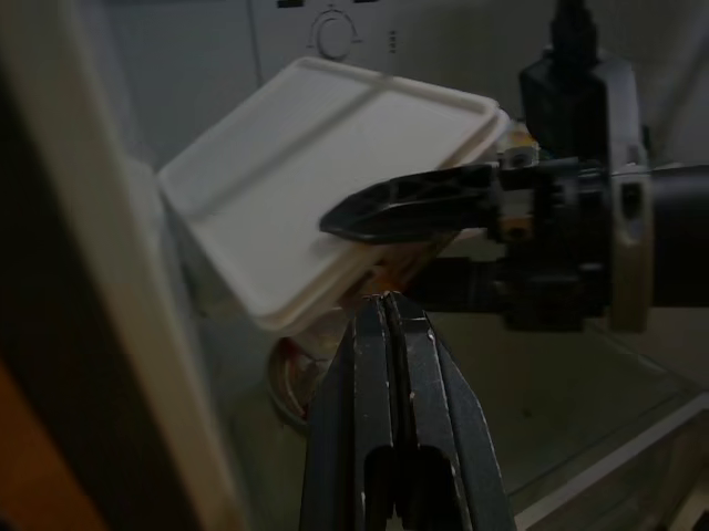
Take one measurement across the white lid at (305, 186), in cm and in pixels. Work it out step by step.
Actual span ≈ 15.4 cm
Edge pixels: (214, 264), (426, 84)
Span in pixels = √((426 − 214)² + (264 − 84)²) = 278 px
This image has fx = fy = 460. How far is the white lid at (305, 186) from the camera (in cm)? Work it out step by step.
Depth = focal length × actual span / span in pixels = 460 × 15.4 / 278 = 25.5 cm
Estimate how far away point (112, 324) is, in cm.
12.3
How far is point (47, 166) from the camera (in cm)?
10.4
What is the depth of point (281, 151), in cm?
28.3
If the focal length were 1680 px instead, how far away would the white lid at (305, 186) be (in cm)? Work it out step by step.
Depth = focal length × actual span / span in pixels = 1680 × 15.4 / 278 = 93.1 cm
